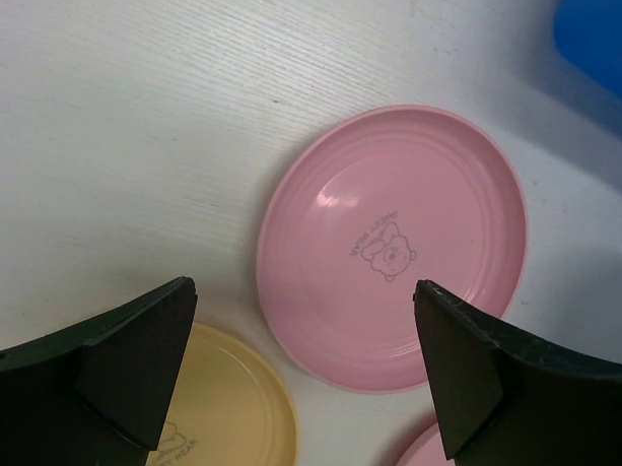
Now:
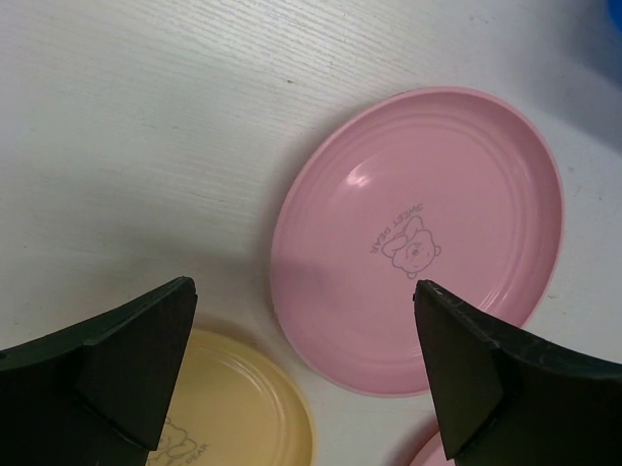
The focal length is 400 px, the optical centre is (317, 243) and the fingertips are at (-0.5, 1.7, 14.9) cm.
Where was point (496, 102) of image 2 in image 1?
[461, 120]
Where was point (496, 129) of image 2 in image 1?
[462, 144]
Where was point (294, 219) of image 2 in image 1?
[278, 223]
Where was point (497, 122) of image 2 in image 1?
[463, 139]
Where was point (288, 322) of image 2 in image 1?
[275, 321]
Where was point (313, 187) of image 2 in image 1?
[295, 193]
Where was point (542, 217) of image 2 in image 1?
[508, 226]
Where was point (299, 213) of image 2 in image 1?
[283, 217]
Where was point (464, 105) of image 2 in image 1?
[431, 122]
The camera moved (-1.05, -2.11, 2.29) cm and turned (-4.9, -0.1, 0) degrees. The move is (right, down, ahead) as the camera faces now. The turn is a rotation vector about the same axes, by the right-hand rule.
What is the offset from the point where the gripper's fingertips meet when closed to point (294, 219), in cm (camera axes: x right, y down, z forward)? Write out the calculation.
In image 1: (278, 223)
Lens distortion: small
Without the rotation = (278, 223) rotated by (4.9, 0.1, 0) degrees = (278, 188)
Disparity in y = 188 - 219 = -31 px
Pixels from centre = 188 - 243 = -55 px
Depth = (focal length * move down - pixels from centre * move ahead) / disparity = (400 * (-2.11) - (-55) * 2.29) / (-31) = (-844 - (-125.95)) / (-31) = -718.05 / (-31) = 23.2 cm
Right of the camera = (x - centre x) * depth / focal length = (294 - 317) * 23.2 / 400 = -1.3 cm
Down from the camera = (y - centre y) * depth / focal length = (219 - 243) * 23.2 / 400 = -1.4 cm
Offset = (right, down, depth) - fingertips = (-1.3, -1.4, 23.2) - (-0.5, 1.7, 14.9) = (-0.8, -3.1, 8.3) cm
Would closing now pinch that exact spot? no
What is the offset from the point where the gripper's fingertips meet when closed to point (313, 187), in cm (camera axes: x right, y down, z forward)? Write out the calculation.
In image 1: (295, 193)
Lens distortion: small
Without the rotation = (295, 193) rotated by (4.9, 0.1, 0) degrees = (295, 158)
Disparity in y = 158 - 187 = -29 px
Pixels from centre = 158 - 243 = -85 px
Depth = (focal length * move down - pixels from centre * move ahead) / disparity = (400 * (-2.11) - (-85) * 2.29) / (-29) = (-844 - (-194.65)) / (-29) = -649.35 / (-29) = 22.4 cm
Right of the camera = (x - centre x) * depth / focal length = (313 - 317) * 22.4 / 400 = -0.2 cm
Down from the camera = (y - centre y) * depth / focal length = (187 - 243) * 22.4 / 400 = -3.1 cm
Offset = (right, down, depth) - fingertips = (-0.2, -3.1, 22.4) - (-0.5, 1.7, 14.9) = (0.3, -4.8, 7.5) cm
Would closing now pinch that exact spot? no
